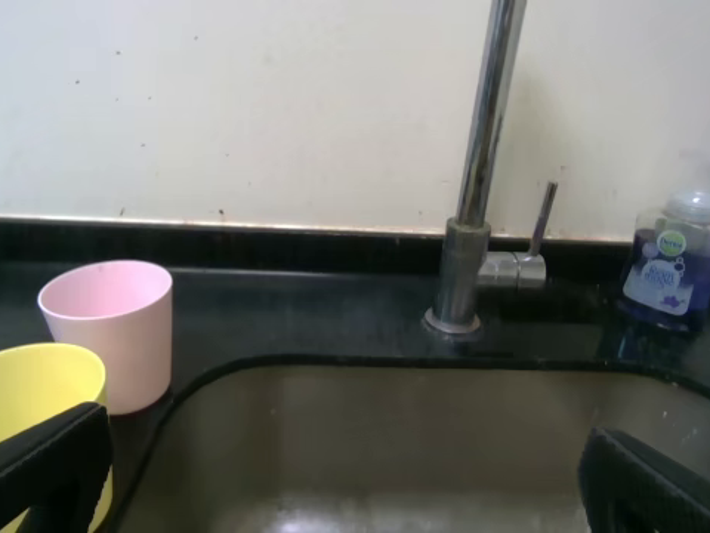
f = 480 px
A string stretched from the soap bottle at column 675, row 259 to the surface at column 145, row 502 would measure 0.377 m.
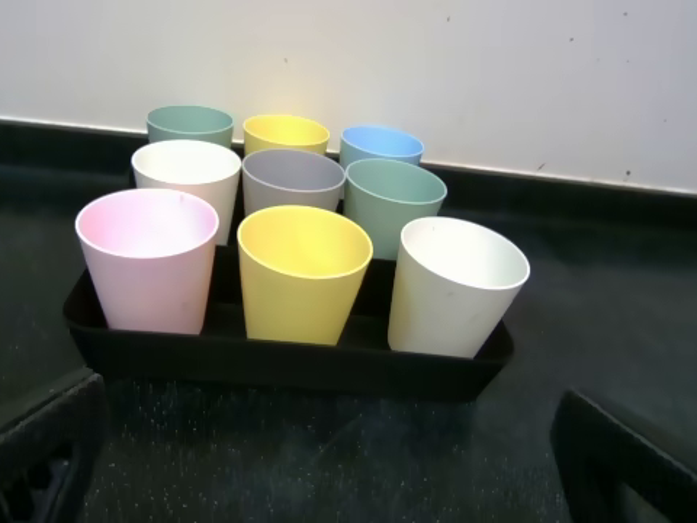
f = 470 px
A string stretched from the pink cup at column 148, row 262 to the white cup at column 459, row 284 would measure 0.163 m.
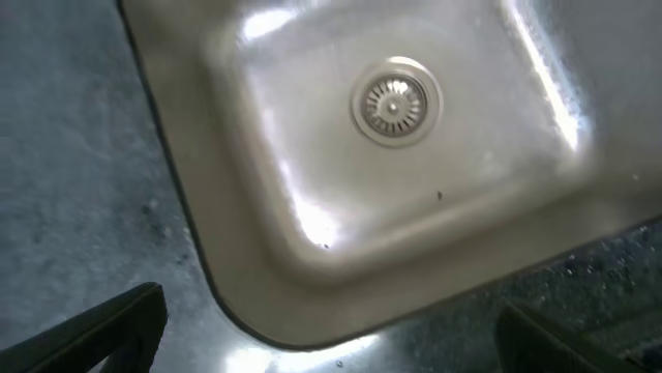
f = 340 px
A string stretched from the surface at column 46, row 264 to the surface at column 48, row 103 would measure 0.115 m.
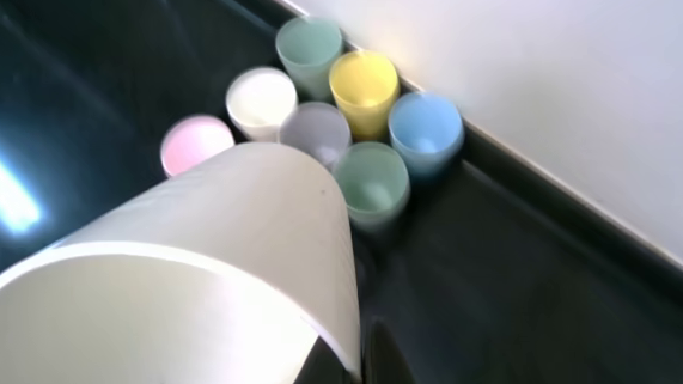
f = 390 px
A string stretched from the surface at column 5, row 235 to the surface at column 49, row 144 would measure 0.117 m.
